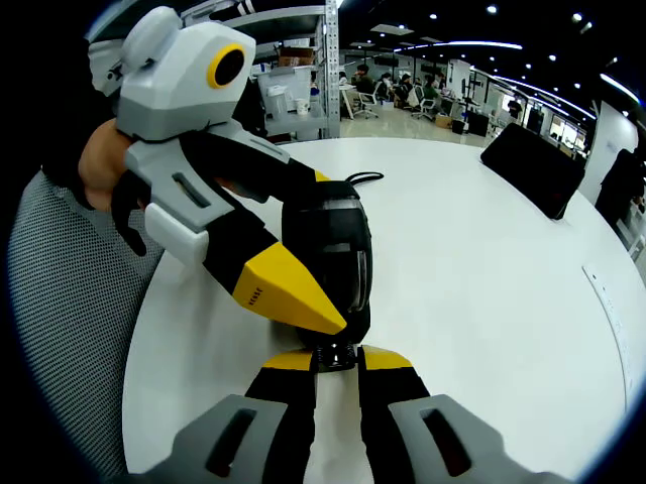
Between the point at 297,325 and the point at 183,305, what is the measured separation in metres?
0.132

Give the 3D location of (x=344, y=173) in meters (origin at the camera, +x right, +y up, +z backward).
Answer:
(0.020, 0.108, -0.299)

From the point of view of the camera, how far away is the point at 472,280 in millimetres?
158

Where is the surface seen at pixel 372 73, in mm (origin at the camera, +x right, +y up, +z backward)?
(1007, 4204, -3809)

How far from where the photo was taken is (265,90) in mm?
840

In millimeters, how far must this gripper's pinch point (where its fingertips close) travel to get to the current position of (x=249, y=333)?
63

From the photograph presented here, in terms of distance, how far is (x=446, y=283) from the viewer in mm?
159

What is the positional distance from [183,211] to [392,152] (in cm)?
37.6

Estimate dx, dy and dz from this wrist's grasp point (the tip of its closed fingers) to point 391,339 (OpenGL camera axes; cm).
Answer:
(3.6, 0.0, -0.5)

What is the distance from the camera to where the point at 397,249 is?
0.619 ft

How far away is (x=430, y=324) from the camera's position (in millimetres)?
136

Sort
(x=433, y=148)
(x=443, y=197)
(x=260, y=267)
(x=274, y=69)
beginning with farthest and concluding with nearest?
(x=274, y=69) > (x=433, y=148) > (x=443, y=197) > (x=260, y=267)

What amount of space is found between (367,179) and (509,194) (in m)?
0.260

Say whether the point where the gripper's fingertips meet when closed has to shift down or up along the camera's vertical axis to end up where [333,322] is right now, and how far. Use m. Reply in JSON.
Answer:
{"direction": "up", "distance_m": 0.029}

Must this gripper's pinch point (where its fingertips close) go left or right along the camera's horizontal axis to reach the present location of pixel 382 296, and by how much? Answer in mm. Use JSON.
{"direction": "right", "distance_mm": 34}

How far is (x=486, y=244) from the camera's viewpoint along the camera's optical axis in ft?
0.618

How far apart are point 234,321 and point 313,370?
8.5 centimetres

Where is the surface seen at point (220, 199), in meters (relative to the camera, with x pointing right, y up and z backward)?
(-0.050, 0.022, -0.086)

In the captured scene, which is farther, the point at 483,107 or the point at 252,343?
the point at 483,107

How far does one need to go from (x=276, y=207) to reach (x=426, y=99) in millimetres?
5295

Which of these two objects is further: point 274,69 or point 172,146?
point 274,69

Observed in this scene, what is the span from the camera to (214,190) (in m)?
0.087

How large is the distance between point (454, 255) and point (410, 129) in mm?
3811

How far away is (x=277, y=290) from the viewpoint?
0.265ft

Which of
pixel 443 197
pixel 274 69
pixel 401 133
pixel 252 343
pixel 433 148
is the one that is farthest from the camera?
pixel 401 133

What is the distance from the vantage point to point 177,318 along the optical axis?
14.2 centimetres

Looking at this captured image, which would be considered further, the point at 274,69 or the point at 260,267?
the point at 274,69
